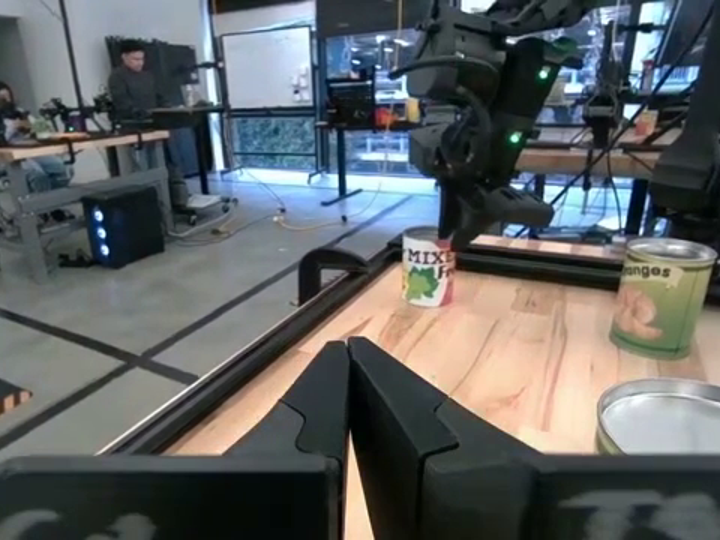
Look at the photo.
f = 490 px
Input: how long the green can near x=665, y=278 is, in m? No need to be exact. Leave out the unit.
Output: 0.11
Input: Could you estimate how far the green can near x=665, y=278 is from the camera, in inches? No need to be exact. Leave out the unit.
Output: 17
